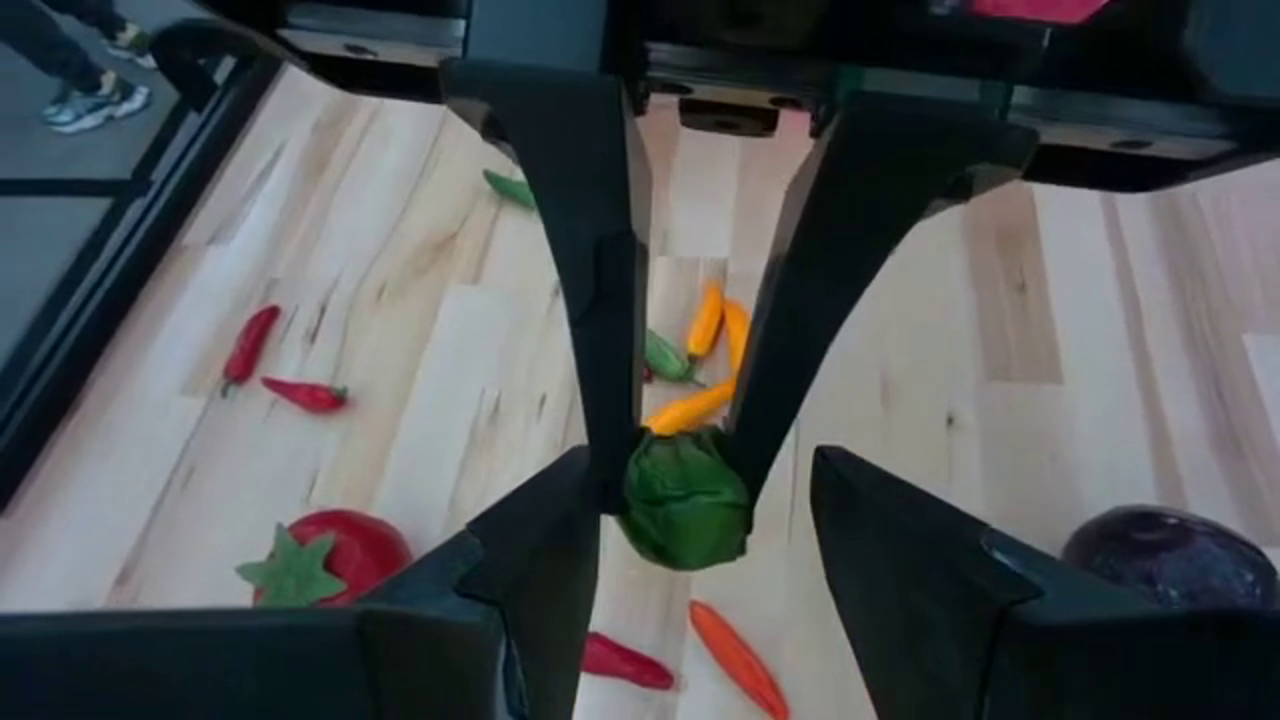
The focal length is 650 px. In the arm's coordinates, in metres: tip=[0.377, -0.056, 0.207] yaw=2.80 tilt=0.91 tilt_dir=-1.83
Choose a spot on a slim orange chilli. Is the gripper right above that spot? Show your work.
Slim orange chilli: pixel (731, 651)
Where the gripper would land: (720, 656)
Gap right in the picture ≈ 0.004 m
Gap up in the picture ≈ 0.003 m
Picture right, in the arm's axes = (cos(yaw), sin(yaw)) = (cos(2.80), sin(2.80)) = (-0.942, 0.335)
Picture up, in the arm's axes = (-sin(yaw), cos(yaw)) = (-0.335, -0.942)
Move = gap right · picture right + gap up · picture up = 0.004 · (-0.942, 0.335) + 0.003 · (-0.335, -0.942) = (-0.005, -0.001) m
Goal = tip + move = (0.377, -0.056) + (-0.005, -0.001) = (0.372, -0.057) m
Distance to move = √((-0.005)² + (-0.001)²) = 0.005 m
Lined up (within 0.02 m)? 0.005 < 0.02, so yes
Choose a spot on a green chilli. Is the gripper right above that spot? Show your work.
Green chilli: pixel (509, 187)
Where the gripper would land: (720, 656)
Gap right in the picture ≈ -0.124 m
Gap up in the picture ≈ 0.295 m
Picture right, in the arm's axes = (cos(yaw), sin(yaw)) = (cos(2.80), sin(2.80)) = (-0.942, 0.335)
Picture up, in the arm's axes = (-sin(yaw), cos(yaw)) = (-0.335, -0.942)
Move = gap right · picture right + gap up · picture up = -0.124 · (-0.942, 0.335) + 0.295 · (-0.335, -0.942) = (0.018, -0.319) m
Goal = tip + move = (0.377, -0.056) + (0.018, -0.319) = (0.395, -0.375) m
Distance to move = √(0.018² + (-0.319)²) = 0.320 m
Lined up (within 0.02 m)? 0.320 ≥ 0.02, so no
